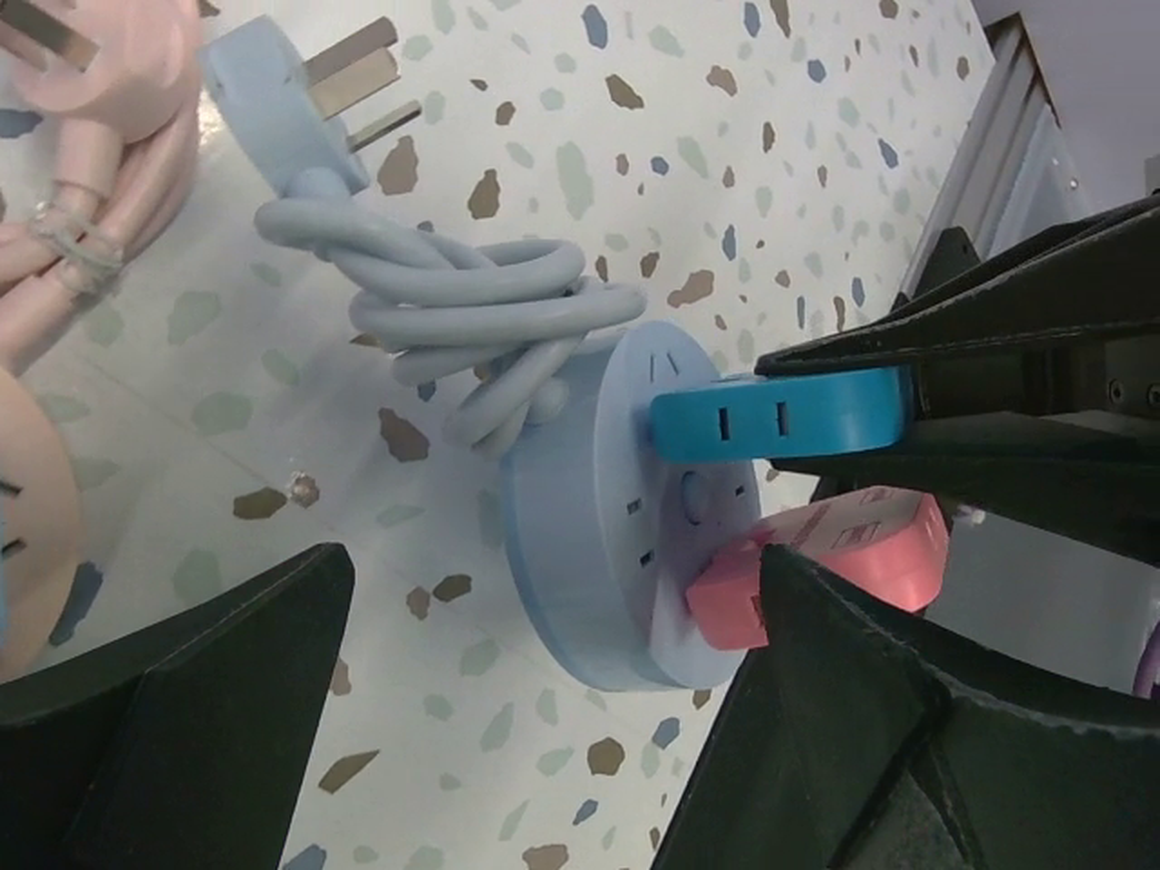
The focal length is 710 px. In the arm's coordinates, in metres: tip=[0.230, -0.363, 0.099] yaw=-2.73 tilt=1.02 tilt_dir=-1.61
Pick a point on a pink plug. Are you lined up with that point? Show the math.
Pink plug: at (879, 535)
Where the gripper would land if lowered vertically: (533, 553)
Error right in the picture ~ 0.054 m
Error up in the picture ~ 0.006 m
Picture right, in the arm's axes = (cos(yaw), sin(yaw)) = (cos(-2.73), sin(-2.73)) = (-0.916, -0.400)
Picture up, in the arm's axes = (-sin(yaw), cos(yaw)) = (0.400, -0.916)
Move = error right * picture right + error up * picture up = 0.054 * (-0.916, -0.400) + 0.006 * (0.400, -0.916) = (-0.047, -0.027) m
Target = tip + move = (0.230, -0.363) + (-0.047, -0.027) = (0.183, -0.390) m
Distance to move = sqrt((-0.047)**2 + (-0.027)**2) = 0.054 m
Lined up (within 0.02 m)? 0.054 >= 0.02, so no
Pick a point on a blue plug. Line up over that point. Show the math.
Blue plug: at (734, 417)
Where the gripper would land if lowered vertically: (533, 553)
Error right in the picture ~ 0.032 m
Error up in the picture ~ 0.030 m
Picture right, in the arm's axes = (cos(yaw), sin(yaw)) = (cos(-2.73), sin(-2.73)) = (-0.916, -0.400)
Picture up, in the arm's axes = (-sin(yaw), cos(yaw)) = (0.400, -0.916)
Move = error right * picture right + error up * picture up = 0.032 * (-0.916, -0.400) + 0.030 * (0.400, -0.916) = (-0.017, -0.040) m
Target = tip + move = (0.230, -0.363) + (-0.017, -0.040) = (0.213, -0.403) m
Distance to move = sqrt((-0.017)**2 + (-0.040)**2) = 0.043 m
Lined up before moving (within 0.02 m)? 0.043 >= 0.02, so no
